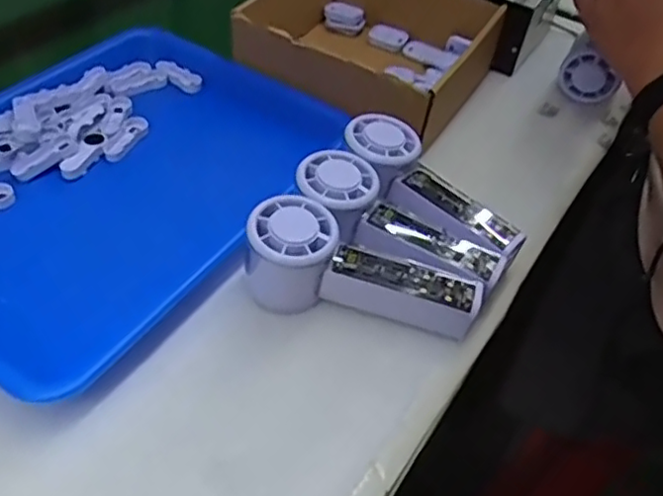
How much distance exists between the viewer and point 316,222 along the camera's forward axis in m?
0.411

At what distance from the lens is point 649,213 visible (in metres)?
0.621

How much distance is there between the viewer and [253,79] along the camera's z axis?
1.952 feet

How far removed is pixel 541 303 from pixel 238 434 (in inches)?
15.38

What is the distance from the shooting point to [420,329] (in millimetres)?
418

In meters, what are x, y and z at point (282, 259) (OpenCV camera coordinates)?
(-0.030, 0.007, 0.393)

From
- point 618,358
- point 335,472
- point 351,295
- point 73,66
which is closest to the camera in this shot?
point 335,472

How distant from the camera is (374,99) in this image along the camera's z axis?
54.7 cm

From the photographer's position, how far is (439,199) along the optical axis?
0.468m

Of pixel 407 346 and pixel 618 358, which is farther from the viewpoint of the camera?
pixel 618 358

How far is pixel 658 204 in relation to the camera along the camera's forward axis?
0.612 m

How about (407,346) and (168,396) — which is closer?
(168,396)

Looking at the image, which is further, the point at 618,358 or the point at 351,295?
the point at 618,358

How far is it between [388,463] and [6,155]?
1.190 feet

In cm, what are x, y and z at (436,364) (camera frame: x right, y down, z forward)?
(6.9, 7.6, 41.7)

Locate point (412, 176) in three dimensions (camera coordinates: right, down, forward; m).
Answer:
(0.061, -0.054, 0.482)

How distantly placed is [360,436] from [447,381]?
7.1 centimetres

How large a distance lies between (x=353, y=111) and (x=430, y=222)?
163 mm

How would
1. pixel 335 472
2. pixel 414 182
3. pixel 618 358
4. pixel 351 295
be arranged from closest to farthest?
pixel 335 472 → pixel 351 295 → pixel 414 182 → pixel 618 358

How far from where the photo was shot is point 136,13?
3.828ft

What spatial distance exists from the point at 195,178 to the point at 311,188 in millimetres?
117

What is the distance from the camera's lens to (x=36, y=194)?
1.571ft

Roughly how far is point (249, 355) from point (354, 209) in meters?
0.119
